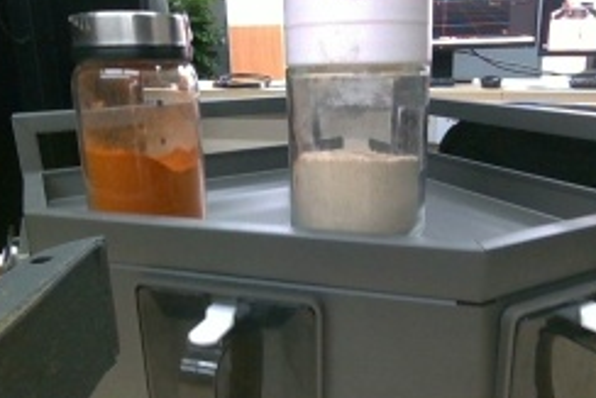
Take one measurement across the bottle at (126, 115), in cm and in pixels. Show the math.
Actual size ~ 6.1 cm
Edges: (78, 119), (199, 110)
Size in the image = sqrt((199 - 78)**2 + (119 - 110)**2) = 121 px
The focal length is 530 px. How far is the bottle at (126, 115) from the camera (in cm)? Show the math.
Distance = focal length * actual size / size in the image = 530 * 6.1 / 121 = 26.7 cm
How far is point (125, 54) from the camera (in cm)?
25.5
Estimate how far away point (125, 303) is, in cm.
23.5
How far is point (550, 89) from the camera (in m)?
1.52
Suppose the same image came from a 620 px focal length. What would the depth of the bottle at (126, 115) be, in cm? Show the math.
Distance = focal length * actual size / size in the image = 620 * 6.1 / 121 = 31.3 cm
